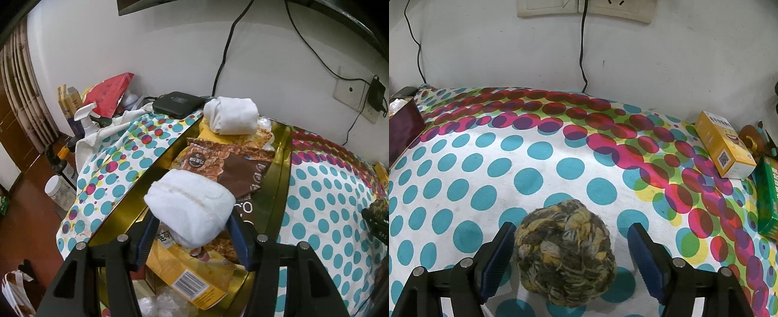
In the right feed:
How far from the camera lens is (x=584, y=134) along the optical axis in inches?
7.37

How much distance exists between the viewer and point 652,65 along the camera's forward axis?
0.197 metres

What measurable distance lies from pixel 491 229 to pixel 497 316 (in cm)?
6.3

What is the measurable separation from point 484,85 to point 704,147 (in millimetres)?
362

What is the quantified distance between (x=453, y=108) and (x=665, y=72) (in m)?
0.313

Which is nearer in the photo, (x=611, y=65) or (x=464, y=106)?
(x=611, y=65)

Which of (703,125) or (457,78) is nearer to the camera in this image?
(703,125)

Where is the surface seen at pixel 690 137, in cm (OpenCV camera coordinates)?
(13.5, -2.9, 20.2)

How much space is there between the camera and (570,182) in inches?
5.68

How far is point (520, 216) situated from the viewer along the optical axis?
4.77 inches

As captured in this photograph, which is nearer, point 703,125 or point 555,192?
point 555,192

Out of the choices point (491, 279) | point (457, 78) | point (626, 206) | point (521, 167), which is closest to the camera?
point (491, 279)

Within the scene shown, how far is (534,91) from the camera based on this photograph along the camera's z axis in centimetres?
25.5

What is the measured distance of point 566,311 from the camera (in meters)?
0.078

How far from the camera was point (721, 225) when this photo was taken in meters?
0.121

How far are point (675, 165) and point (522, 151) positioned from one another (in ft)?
0.492

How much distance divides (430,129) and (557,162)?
21.0cm

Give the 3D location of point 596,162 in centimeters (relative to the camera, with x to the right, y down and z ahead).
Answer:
(1.1, 0.3, 16.1)

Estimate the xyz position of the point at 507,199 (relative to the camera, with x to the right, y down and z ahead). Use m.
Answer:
(-0.059, 0.031, 0.130)

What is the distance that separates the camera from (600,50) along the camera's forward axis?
20.2cm

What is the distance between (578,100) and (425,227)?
0.229 metres

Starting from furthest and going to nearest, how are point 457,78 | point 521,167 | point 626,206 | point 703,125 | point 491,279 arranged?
1. point 457,78
2. point 703,125
3. point 521,167
4. point 626,206
5. point 491,279

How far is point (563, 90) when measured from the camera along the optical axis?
0.259 m
